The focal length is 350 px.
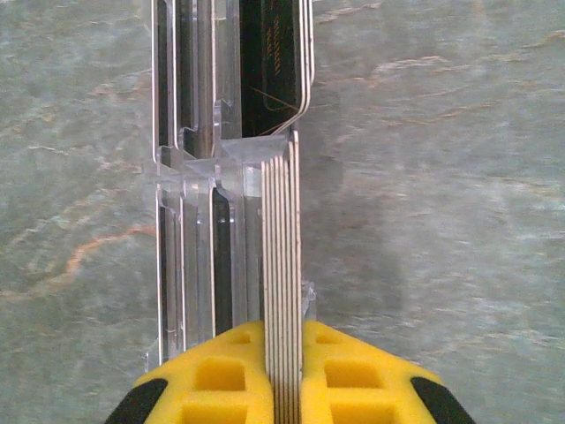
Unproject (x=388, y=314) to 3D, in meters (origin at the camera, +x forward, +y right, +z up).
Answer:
(0.181, 0.054, -0.056)

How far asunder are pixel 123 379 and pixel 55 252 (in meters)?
0.092

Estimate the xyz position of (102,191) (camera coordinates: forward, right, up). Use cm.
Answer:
(21.6, -11.5, 1.1)

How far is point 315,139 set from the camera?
7.55 inches

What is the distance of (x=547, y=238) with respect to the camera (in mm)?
168

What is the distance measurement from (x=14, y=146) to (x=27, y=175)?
0.023 meters

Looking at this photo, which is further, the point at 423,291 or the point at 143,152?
the point at 143,152

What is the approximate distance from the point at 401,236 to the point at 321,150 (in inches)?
2.47

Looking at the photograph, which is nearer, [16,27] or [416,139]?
[416,139]

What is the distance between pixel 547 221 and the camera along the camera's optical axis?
6.60 inches

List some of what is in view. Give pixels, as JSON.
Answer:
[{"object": "dark card", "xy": [274, 61]}]

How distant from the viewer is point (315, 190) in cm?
19.1

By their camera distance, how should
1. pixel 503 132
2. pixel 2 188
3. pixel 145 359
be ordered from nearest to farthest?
pixel 503 132 → pixel 145 359 → pixel 2 188

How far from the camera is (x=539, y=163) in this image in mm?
169

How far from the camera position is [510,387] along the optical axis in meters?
0.169

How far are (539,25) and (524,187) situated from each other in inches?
3.21

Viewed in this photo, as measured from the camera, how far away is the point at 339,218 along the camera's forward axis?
0.616 ft

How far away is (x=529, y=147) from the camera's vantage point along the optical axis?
0.559 ft
